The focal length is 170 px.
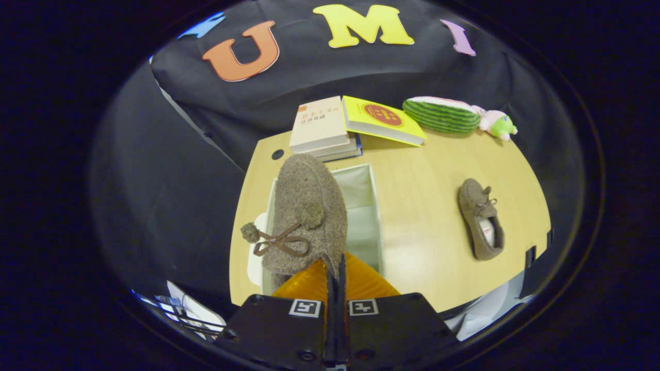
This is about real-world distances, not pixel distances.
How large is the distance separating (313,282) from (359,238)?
300mm

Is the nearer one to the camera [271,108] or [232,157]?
[271,108]

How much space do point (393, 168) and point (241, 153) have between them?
0.810 m

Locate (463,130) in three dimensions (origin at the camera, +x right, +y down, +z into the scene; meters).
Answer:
(0.449, -0.251, 0.426)

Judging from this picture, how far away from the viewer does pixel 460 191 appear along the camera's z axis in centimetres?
36.2

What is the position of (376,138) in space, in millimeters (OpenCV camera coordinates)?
(144, -218, 555)

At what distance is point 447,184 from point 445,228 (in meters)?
0.149

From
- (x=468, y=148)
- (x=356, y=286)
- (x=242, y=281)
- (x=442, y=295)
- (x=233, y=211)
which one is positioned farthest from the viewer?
(x=233, y=211)

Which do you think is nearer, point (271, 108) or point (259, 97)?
point (259, 97)

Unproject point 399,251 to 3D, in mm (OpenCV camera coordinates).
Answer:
(148, 158, 351)

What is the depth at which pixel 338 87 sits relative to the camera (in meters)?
0.572

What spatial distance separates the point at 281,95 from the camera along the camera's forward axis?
57.7 centimetres

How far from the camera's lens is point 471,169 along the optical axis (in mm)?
409

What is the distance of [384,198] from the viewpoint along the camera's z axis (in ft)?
1.415

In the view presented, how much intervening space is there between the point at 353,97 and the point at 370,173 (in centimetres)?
54.0

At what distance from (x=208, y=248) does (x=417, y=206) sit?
37.00 inches

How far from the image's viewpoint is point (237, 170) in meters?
0.835

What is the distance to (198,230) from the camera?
1.974ft

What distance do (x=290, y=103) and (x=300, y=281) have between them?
0.749 meters

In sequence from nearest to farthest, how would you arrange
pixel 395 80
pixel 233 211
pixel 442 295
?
pixel 442 295
pixel 395 80
pixel 233 211

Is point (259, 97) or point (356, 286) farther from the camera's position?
point (259, 97)

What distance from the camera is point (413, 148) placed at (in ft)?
1.634

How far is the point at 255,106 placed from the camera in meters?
0.601
